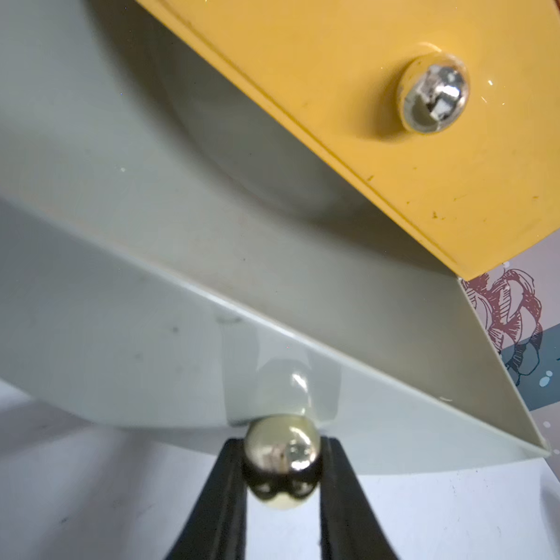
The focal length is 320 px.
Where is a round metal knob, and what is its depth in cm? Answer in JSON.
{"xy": [434, 86], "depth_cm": 9.7}
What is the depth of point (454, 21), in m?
0.098
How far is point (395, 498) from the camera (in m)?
0.190
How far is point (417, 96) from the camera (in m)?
0.100
